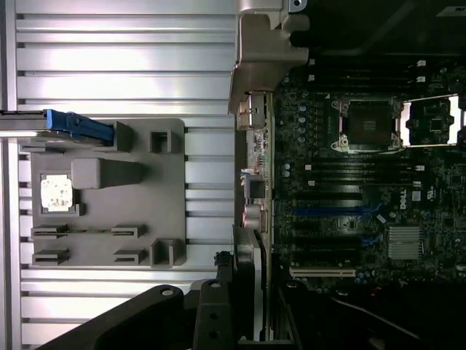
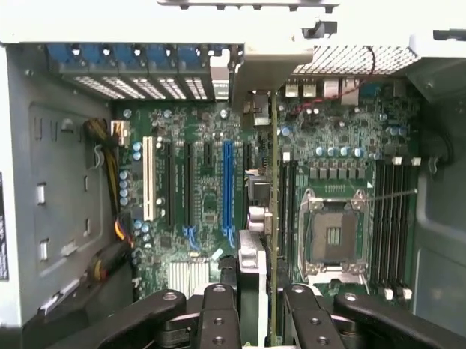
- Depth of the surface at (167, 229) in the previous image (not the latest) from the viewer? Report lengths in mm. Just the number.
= 406
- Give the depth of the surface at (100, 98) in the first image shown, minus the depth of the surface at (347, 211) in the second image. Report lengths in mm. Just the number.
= 90
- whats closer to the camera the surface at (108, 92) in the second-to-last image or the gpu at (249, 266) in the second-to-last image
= gpu at (249, 266) in the second-to-last image
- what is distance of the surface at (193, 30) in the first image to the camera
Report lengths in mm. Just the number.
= 401
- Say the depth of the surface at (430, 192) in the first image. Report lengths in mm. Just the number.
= 387
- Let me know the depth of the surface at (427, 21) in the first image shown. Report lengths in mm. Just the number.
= 292
